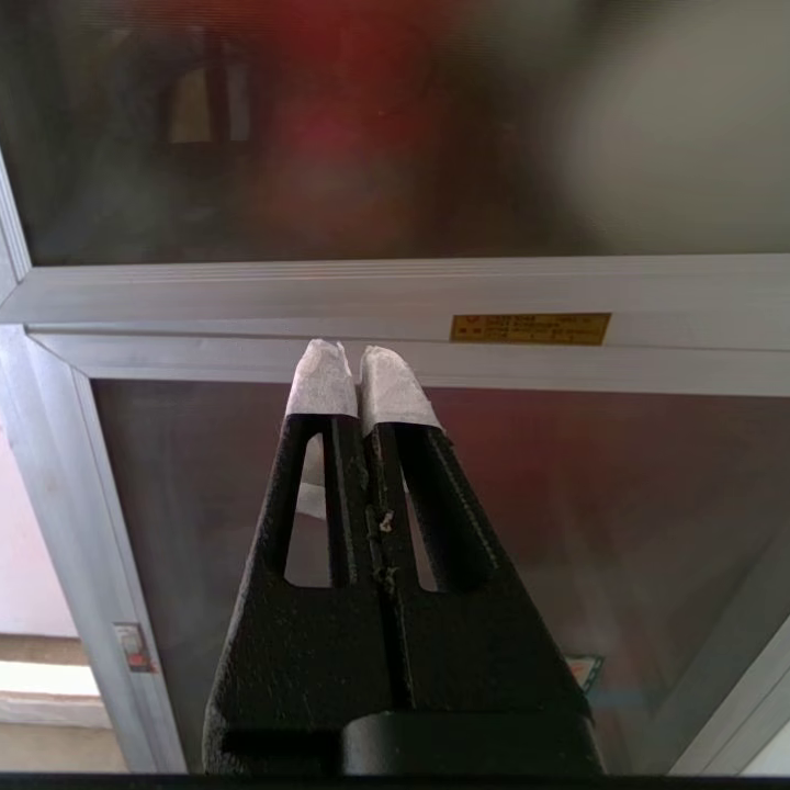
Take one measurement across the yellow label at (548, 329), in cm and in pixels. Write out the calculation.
Real size ≈ 8.5 cm
Edge pixels: (451, 329), (606, 329)
Size in the image = 606 − 451 = 155 px
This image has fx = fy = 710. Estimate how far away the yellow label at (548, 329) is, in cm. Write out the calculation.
Depth = focal length × real size / size in the image = 710 × 8.5 / 155 = 38.9 cm
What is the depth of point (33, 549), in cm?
92.3
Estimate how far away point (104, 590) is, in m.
0.593
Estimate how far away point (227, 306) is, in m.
0.404
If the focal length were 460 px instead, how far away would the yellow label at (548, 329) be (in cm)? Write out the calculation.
Depth = focal length × real size / size in the image = 460 × 8.5 / 155 = 25.2 cm
